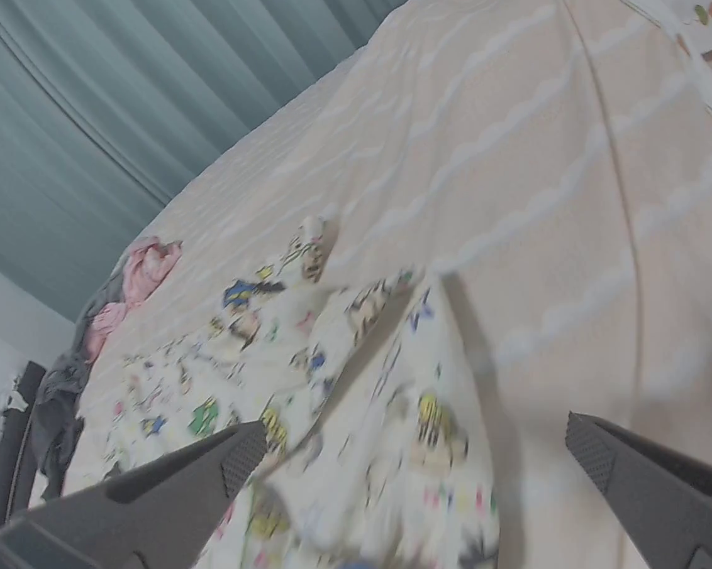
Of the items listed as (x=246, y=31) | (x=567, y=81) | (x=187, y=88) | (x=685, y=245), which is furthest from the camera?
(x=187, y=88)

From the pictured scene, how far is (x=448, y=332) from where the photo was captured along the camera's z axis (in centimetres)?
18.4

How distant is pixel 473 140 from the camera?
23.6cm

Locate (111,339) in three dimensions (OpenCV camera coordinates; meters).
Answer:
(-0.654, 0.152, 0.773)

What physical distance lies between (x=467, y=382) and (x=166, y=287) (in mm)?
681

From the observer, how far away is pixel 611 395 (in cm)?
11.7

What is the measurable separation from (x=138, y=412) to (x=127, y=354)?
0.245 metres

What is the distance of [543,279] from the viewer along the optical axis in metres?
0.169

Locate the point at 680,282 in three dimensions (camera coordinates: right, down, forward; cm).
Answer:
(15.9, 0.2, 11.3)

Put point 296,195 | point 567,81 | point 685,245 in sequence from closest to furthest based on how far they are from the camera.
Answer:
point 685,245, point 567,81, point 296,195

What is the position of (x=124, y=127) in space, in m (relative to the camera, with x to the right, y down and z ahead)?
(-1.143, -0.719, 1.314)

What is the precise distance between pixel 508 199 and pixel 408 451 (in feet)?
0.566

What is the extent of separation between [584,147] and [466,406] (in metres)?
0.176

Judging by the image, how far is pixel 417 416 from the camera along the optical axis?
171mm

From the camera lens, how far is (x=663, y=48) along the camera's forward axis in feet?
0.449

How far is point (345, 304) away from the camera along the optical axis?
24.7cm

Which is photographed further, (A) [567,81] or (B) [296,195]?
(B) [296,195]

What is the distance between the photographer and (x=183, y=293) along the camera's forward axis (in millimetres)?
565

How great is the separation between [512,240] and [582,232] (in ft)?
0.149

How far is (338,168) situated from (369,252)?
0.652 feet

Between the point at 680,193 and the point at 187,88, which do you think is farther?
the point at 187,88

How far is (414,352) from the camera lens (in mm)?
187

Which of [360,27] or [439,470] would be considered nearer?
[439,470]
